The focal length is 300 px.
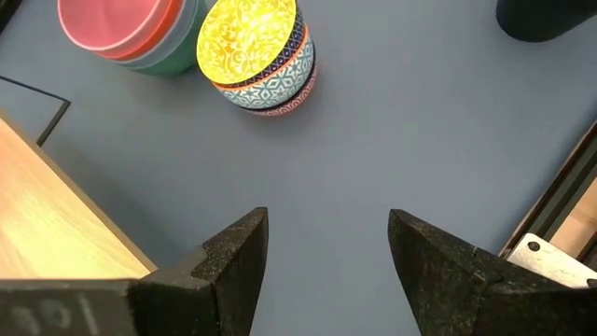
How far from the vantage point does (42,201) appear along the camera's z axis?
26.4 centimetres

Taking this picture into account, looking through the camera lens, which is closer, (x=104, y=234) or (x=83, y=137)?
(x=104, y=234)

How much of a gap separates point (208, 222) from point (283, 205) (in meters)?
0.102

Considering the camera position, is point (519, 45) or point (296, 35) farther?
point (519, 45)

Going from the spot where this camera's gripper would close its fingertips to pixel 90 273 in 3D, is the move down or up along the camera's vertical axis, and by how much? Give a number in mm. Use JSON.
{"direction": "down", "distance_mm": 65}

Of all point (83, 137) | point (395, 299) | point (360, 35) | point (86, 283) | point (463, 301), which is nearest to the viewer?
point (86, 283)

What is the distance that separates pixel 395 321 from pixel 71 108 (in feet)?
1.809

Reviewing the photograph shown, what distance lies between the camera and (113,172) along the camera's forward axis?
436 millimetres

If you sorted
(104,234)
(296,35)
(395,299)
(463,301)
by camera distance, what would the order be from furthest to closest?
(395,299), (296,35), (104,234), (463,301)

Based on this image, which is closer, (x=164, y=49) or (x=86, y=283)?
(x=86, y=283)

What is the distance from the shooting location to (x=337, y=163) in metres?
0.363

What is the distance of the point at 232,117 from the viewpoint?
0.404 metres

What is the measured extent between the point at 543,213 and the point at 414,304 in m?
0.298

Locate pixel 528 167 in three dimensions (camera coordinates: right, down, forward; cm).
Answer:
(23.8, -0.2, 31.7)

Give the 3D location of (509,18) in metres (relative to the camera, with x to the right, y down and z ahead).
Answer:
(0.222, -0.162, 0.320)

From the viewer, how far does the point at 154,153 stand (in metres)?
0.424

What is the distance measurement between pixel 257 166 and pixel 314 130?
8.5 centimetres

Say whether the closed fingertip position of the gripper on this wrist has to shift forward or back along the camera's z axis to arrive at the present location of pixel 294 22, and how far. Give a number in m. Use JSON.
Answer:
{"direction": "forward", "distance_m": 0.170}

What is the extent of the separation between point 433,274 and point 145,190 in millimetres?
424

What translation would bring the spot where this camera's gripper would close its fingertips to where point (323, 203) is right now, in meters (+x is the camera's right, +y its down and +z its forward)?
(0.014, 0.021, 0.251)

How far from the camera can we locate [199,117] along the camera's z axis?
16.35 inches

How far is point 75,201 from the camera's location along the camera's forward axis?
0.255 m

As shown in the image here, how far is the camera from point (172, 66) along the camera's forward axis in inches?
14.94

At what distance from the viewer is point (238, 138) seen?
0.398 meters

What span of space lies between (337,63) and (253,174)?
175 mm

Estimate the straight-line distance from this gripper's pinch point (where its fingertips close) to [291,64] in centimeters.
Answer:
22.2

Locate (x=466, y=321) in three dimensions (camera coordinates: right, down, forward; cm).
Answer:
(3.5, 3.2, 6.4)
